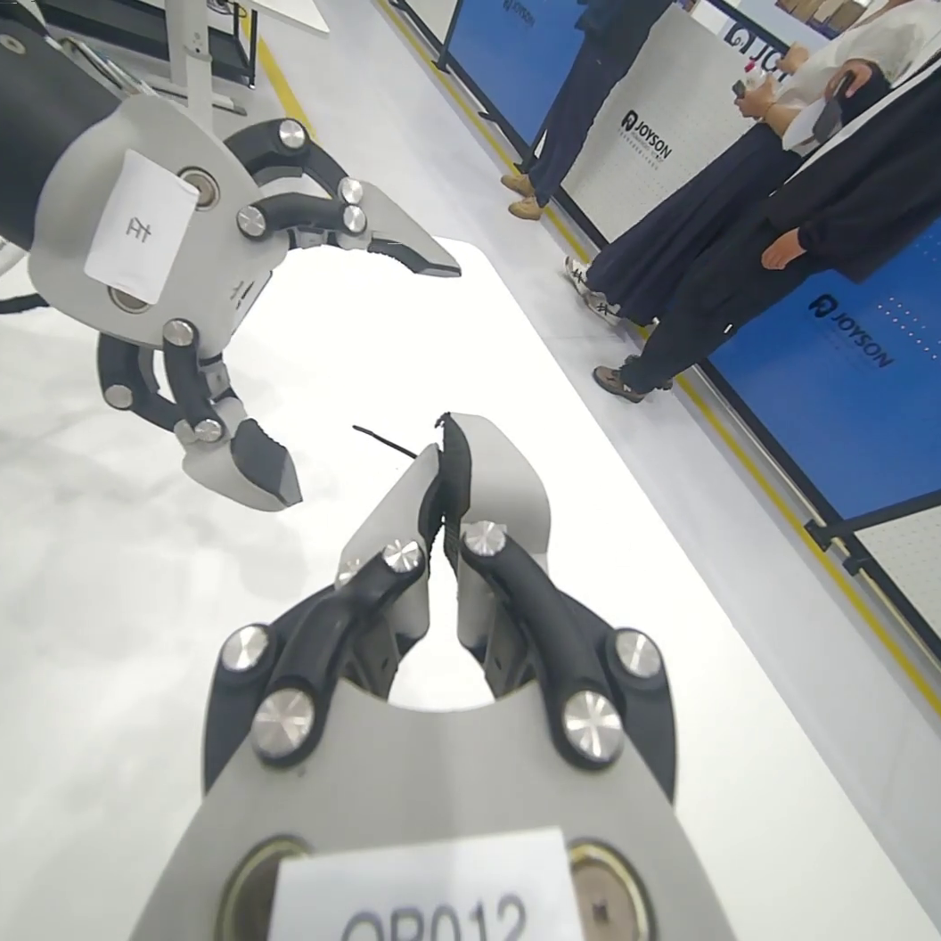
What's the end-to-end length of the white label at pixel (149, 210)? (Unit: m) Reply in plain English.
The longest measurement of the white label at pixel (149, 210) is around 0.039 m.
